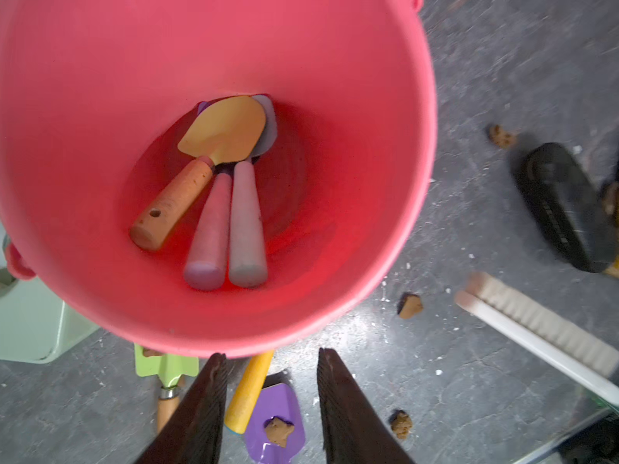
1. Say someone nudges the brush near (571, 350) straight toward the middle of the picture. Would it slide right or left?
(1) left (2) right
1
2. When the wrist drifts right in the image from above the green hand trowel near (169, 366), is it going toward or away from the brush near (571, 350)?
(1) toward (2) away from
1
3. Of the two sideways gaps around the green hand trowel near (169, 366), is the gap to the left border the smaller one?
(1) yes (2) no
1
